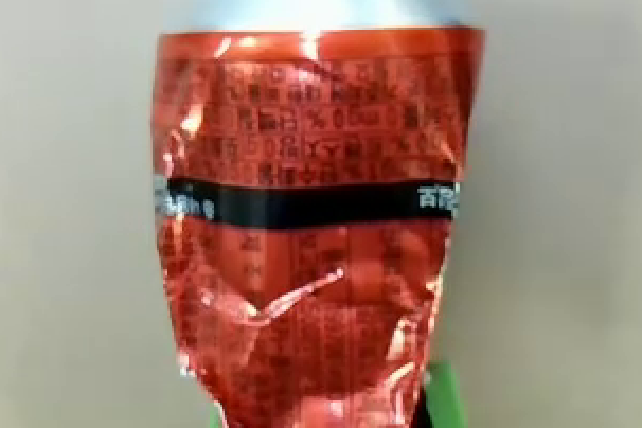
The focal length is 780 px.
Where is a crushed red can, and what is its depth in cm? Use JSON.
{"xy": [310, 104], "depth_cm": 9.6}
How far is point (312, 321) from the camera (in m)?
0.102
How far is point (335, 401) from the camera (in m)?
0.105
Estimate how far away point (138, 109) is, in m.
0.159
